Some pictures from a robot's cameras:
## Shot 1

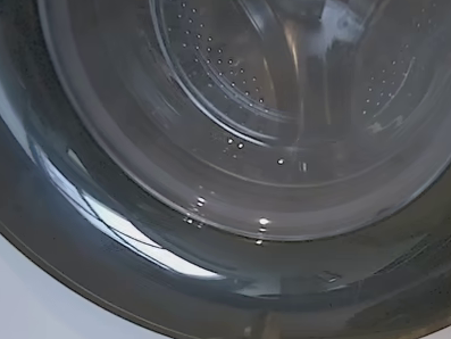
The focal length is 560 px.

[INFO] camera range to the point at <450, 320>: 40.6 cm
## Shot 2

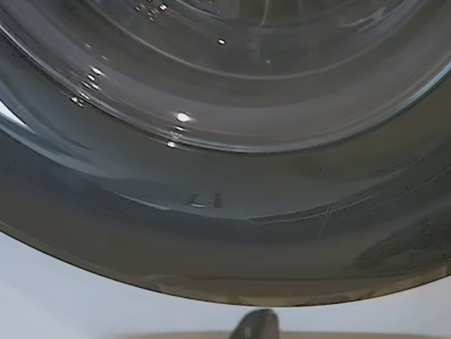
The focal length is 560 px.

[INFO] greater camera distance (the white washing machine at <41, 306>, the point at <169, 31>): The white washing machine at <41, 306>
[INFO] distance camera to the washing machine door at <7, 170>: 37.3 cm
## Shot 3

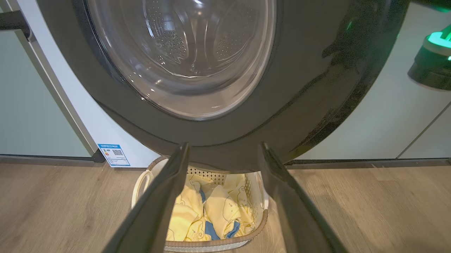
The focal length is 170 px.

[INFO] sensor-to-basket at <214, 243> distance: 33.4 cm
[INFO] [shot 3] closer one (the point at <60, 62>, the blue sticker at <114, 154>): The point at <60, 62>
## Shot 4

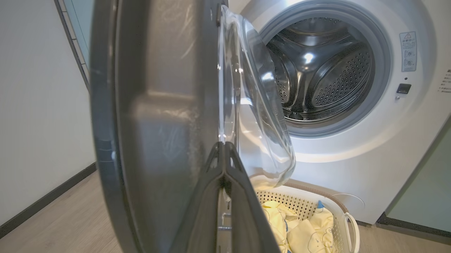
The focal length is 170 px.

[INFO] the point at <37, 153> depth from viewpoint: 68.7 cm
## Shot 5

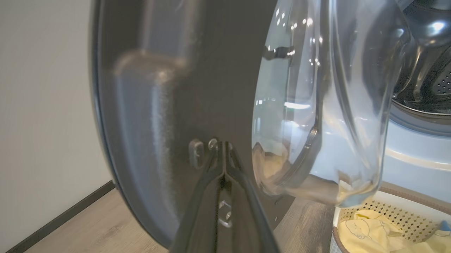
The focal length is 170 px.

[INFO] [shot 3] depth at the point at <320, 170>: 66.5 cm
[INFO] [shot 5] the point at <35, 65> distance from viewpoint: 45.7 cm
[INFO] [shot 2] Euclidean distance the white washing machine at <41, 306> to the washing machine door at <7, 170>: 16.3 cm
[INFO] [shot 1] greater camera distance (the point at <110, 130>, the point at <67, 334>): The point at <67, 334>
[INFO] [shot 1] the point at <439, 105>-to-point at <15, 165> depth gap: 6.7 cm
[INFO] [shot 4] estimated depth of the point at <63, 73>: 71.5 cm
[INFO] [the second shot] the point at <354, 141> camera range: 33.3 cm
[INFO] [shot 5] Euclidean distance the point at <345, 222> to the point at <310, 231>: 12.8 cm
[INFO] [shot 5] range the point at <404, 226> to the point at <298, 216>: 28.1 cm
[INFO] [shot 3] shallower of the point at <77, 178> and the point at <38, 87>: The point at <38, 87>
